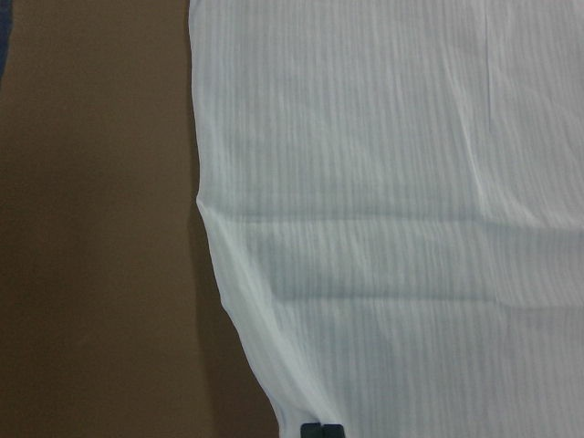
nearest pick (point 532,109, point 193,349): point 193,349
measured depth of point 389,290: 8.4 in
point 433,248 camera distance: 8.7 in
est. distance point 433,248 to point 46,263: 7.7 in
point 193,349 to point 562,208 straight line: 8.1 in
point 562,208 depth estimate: 9.0 in
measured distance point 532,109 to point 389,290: 5.4 in
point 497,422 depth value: 8.0 in
